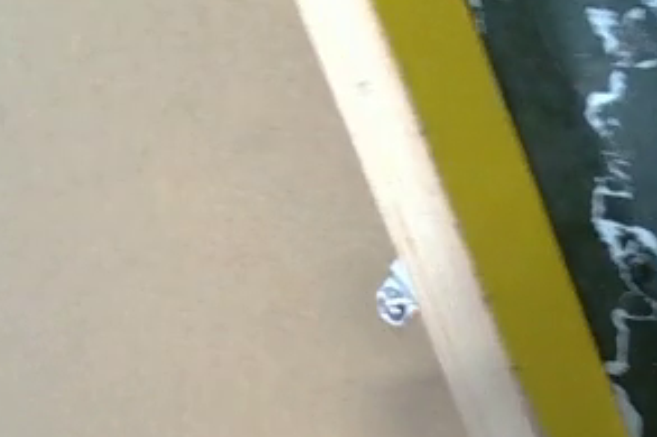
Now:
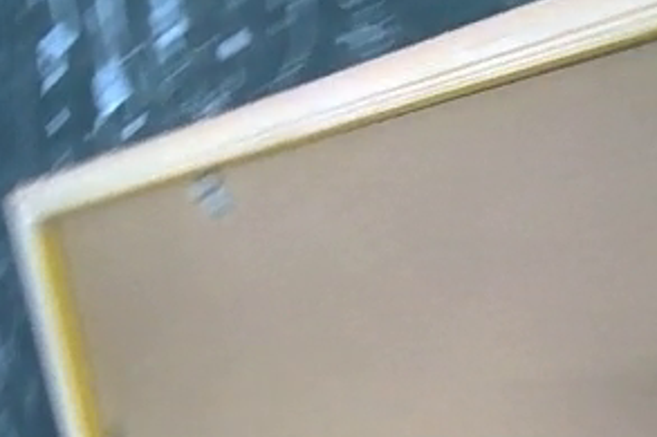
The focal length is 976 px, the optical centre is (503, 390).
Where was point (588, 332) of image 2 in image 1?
out of view
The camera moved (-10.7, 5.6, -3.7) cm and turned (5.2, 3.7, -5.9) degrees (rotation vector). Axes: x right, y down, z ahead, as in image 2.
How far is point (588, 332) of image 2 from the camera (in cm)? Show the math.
Match in image 1: out of view, so can't triangulate
Estimated depth ≈ 27.5 cm
